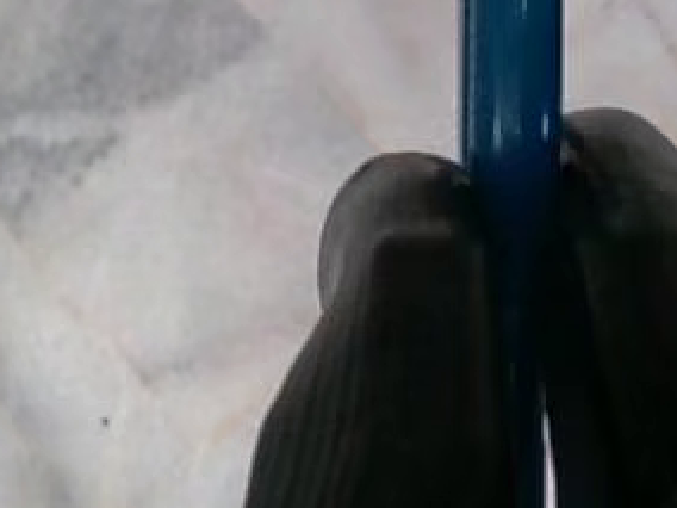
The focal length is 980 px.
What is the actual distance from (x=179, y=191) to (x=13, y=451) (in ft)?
0.812

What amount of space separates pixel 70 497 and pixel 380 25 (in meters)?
0.428

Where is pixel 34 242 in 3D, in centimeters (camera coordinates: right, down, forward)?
(-22.3, -1.1, 75.4)

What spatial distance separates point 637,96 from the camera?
1.968ft

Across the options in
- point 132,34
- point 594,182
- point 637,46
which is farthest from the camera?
point 132,34

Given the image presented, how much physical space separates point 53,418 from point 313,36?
1.157 ft

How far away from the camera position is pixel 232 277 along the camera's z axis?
71.2 cm

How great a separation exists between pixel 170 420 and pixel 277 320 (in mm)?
117

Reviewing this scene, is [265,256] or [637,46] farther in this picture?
[265,256]

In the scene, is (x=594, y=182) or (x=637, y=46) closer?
(x=594, y=182)

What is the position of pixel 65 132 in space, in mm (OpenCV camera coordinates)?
(-197, -90, 727)

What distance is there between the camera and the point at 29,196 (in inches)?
29.40

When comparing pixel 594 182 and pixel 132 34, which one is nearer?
pixel 594 182

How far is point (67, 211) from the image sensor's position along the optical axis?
74.0 centimetres

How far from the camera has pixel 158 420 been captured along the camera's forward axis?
754mm

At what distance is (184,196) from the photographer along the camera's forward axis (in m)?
0.709

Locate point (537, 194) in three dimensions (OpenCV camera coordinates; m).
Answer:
(0.018, -0.005, 0.086)

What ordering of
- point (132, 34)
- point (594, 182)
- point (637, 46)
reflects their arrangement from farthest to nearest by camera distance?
point (132, 34)
point (637, 46)
point (594, 182)

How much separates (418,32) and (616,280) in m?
0.584

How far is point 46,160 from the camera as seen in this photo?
0.736 meters

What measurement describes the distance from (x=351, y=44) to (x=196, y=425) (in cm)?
30.3

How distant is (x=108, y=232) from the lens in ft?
2.406

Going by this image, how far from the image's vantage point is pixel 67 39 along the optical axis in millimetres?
712
